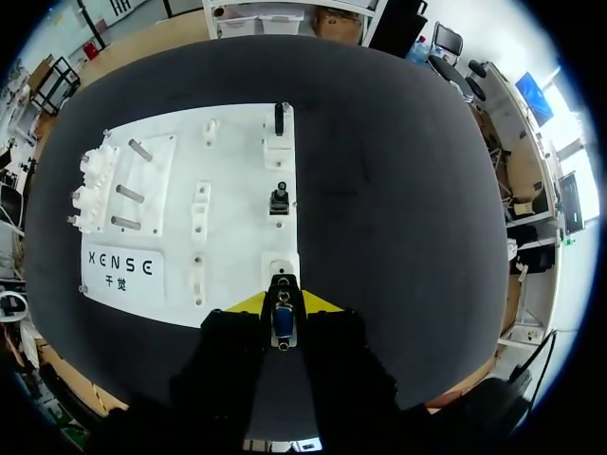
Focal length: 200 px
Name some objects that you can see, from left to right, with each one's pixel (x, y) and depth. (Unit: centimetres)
1. metal peg: [123, 222]; 14.0 cm
2. metal peg: [133, 195]; 15.4 cm
3. metal peg: [137, 147]; 15.0 cm
4. white assembly board: [185, 215]; 18.3 cm

